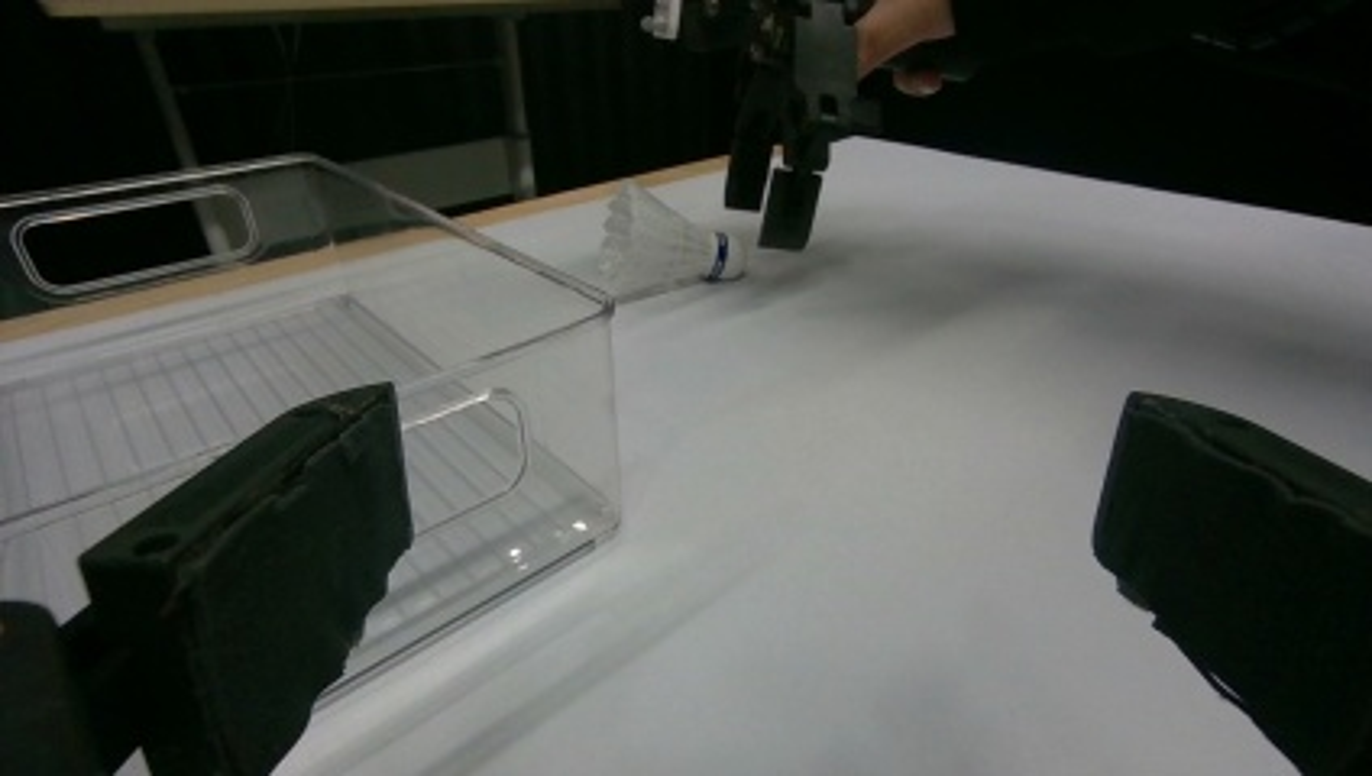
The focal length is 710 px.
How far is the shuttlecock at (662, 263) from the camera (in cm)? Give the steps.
True size ≈ 4.5 cm
Endpoints: (645, 294), (686, 221)
Size in the image = √((686 − 645)² + (294 − 221)²) = 84 px
Depth = focal length × true size / size in the image = 710 × 4.5 / 84 = 38.0 cm
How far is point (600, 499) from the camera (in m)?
0.215
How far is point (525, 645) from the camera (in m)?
0.190
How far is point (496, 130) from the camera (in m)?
2.126
